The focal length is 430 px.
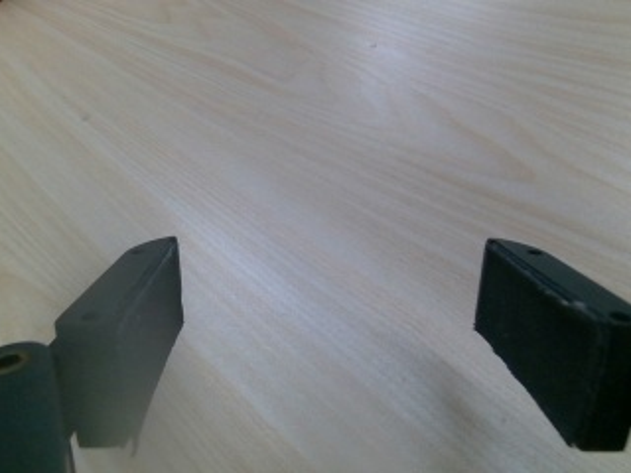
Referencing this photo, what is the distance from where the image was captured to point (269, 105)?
21.5cm

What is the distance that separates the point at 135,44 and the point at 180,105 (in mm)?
80

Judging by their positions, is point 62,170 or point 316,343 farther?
point 62,170

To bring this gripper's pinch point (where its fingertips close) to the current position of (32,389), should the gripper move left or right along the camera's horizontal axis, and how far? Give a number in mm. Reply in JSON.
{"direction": "left", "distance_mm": 40}

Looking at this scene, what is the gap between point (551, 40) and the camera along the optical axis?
21.6 centimetres

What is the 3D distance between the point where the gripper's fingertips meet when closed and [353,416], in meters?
0.05

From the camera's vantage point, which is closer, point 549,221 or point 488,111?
point 549,221

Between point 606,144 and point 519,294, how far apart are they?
0.13 meters

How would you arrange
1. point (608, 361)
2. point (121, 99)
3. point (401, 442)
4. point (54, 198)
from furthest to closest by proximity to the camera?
point (121, 99) → point (54, 198) → point (401, 442) → point (608, 361)

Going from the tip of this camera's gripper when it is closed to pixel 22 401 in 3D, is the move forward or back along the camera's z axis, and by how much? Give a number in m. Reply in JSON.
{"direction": "back", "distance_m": 0.060}

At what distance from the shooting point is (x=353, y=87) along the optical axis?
21.4 cm

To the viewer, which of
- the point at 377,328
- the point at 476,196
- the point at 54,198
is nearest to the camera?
the point at 377,328

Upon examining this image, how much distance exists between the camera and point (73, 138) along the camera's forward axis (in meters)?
0.22

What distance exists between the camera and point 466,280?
0.15m

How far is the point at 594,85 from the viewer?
0.640 feet

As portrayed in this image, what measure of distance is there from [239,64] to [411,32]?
95 mm

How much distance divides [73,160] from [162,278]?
0.531 feet

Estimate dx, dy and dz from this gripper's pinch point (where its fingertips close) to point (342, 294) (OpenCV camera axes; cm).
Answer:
(0.7, 1.4, 3.9)

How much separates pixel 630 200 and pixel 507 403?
0.09 meters

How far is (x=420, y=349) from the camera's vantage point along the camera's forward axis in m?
0.14

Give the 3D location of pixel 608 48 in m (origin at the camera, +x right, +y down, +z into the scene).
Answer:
(0.137, -0.088, 0.207)

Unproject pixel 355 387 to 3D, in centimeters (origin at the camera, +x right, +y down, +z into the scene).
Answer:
(1.2, 4.7, 13.3)

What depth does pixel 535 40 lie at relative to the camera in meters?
0.22

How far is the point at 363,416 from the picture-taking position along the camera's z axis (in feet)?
0.42

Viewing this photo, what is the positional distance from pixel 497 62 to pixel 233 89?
0.13 m

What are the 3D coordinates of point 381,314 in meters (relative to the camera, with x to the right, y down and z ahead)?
(0.022, 0.026, 0.146)

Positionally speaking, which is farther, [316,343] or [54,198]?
[54,198]
